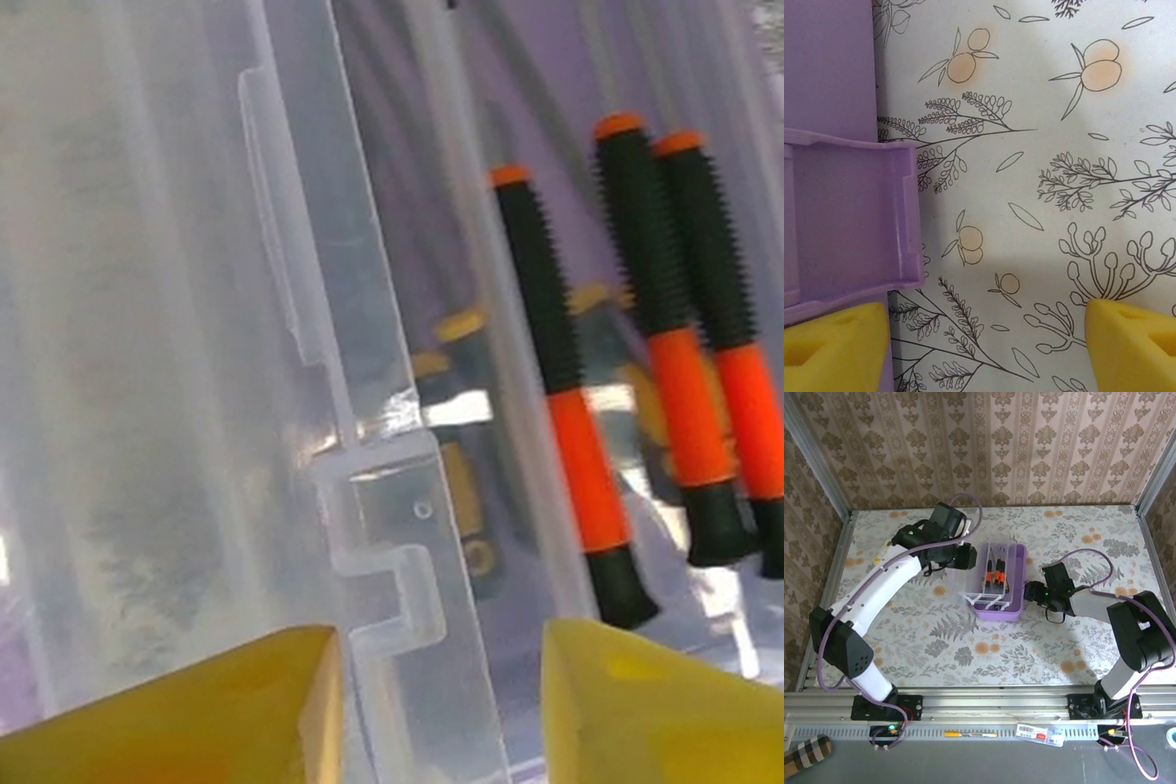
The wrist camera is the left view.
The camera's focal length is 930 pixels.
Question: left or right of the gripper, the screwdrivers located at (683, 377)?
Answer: Right, no doubt.

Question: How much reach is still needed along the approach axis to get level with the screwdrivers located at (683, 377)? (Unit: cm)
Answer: Looks like 14.8 centimeters.

